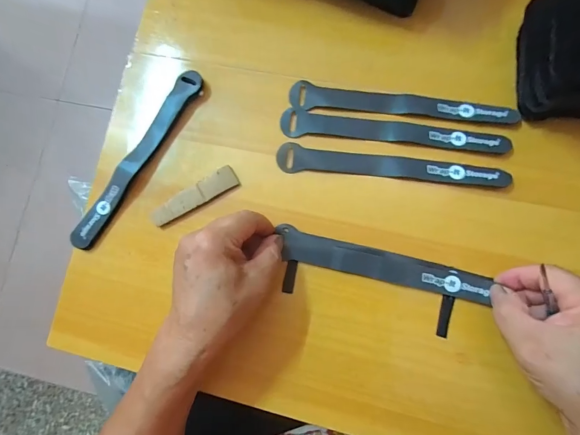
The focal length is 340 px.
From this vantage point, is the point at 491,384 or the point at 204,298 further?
the point at 491,384

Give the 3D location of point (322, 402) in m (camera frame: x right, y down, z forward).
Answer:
(0.027, 0.156, 0.284)

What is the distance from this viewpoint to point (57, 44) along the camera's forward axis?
1.446 m

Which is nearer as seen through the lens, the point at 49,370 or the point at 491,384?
the point at 491,384

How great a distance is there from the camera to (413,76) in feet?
1.071

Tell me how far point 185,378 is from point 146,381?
0.096 feet

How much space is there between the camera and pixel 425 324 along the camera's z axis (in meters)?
0.280

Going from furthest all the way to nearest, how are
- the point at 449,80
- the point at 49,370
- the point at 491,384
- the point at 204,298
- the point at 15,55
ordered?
the point at 15,55
the point at 49,370
the point at 449,80
the point at 491,384
the point at 204,298

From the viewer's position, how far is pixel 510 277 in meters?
0.259

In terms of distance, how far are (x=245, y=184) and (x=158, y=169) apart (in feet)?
0.289

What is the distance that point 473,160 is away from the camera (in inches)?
11.43

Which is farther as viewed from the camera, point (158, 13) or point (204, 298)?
point (158, 13)

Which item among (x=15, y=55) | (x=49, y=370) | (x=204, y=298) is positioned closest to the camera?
(x=204, y=298)

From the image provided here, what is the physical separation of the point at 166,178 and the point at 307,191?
136mm

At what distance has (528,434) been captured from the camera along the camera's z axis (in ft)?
0.877

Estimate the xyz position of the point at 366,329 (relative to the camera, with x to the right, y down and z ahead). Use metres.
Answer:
(0.065, 0.095, 0.287)

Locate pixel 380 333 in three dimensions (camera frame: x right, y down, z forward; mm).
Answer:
(77, 98, 285)

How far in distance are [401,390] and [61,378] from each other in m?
0.925

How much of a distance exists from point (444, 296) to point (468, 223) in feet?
0.213

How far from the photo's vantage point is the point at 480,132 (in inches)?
11.40

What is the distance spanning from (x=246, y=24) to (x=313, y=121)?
0.437ft

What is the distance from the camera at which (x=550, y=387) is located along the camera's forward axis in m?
0.208

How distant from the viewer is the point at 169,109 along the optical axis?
32.0 centimetres
